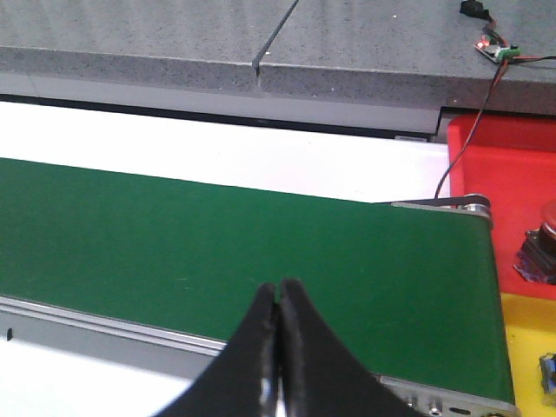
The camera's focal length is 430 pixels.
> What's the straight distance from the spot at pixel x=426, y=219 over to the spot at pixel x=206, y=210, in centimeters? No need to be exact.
18 centimeters
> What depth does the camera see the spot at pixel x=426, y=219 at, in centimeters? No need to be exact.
35 centimeters
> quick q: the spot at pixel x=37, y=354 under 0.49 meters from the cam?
Yes
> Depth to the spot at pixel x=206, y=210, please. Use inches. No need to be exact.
15 inches
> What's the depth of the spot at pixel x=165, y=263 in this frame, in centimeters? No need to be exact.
33 centimeters
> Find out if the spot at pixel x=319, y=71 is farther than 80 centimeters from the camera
No
